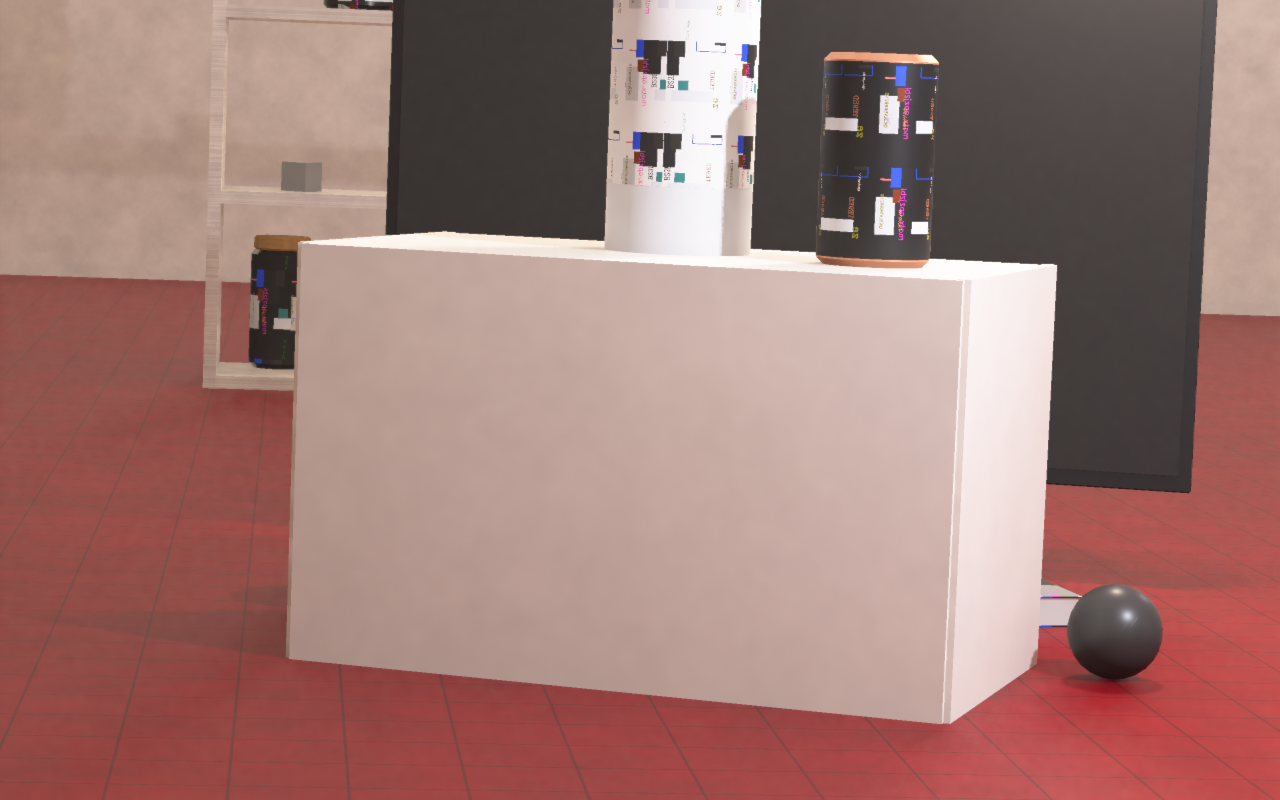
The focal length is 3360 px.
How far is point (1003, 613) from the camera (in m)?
1.952
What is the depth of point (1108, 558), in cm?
254.5
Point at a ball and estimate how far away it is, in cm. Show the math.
Location: (1114, 631)
Edge pixels: (1067, 631), (1162, 631)
Size in pixels = 1162 - 1067 = 95 px
Real size ~ 5.6 cm
Depth = focal length * real size / size in pixels = 3360 * 5.6 / 95 = 198.1 cm
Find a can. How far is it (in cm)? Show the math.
Location: (877, 160)
Edge pixels: (872, 267), (881, 53)
Size in pixels = sqrt((881 - 872)**2 + (267 - 53)**2) = 214 px
Real size ~ 12.1 cm
Depth = focal length * real size / size in pixels = 3360 * 12.1 / 214 = 190.0 cm
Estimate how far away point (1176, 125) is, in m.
2.361
